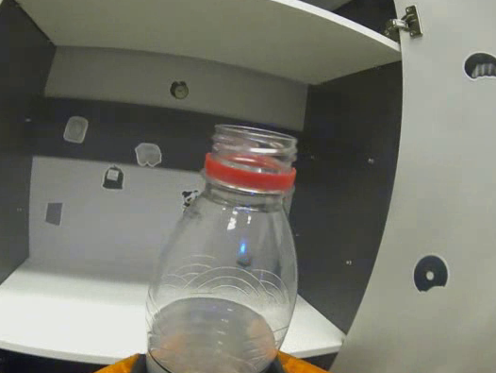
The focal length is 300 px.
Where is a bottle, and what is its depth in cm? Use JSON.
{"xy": [220, 291], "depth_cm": 9.1}
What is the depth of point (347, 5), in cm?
37.6
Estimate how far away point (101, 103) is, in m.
0.473
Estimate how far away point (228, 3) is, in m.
0.273
